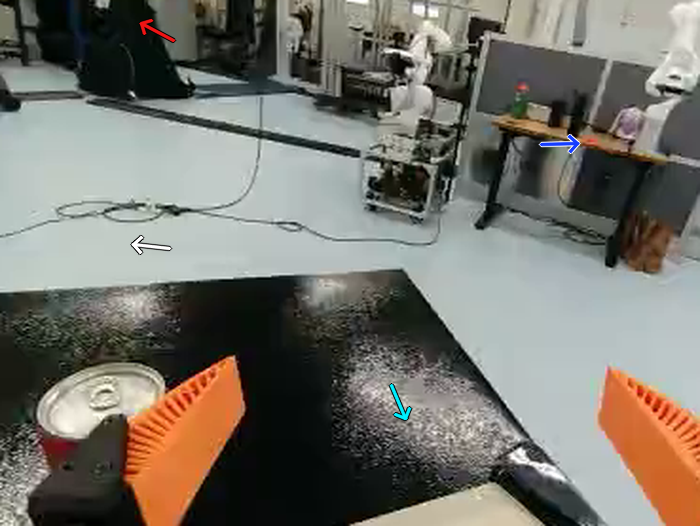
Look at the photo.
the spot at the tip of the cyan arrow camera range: 1.3 ft
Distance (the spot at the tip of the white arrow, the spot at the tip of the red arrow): 12.3 ft
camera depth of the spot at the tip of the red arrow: 16.7 ft
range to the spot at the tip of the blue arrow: 8.4 ft
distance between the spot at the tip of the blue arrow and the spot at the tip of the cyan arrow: 8.8 ft
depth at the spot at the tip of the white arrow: 7.7 ft
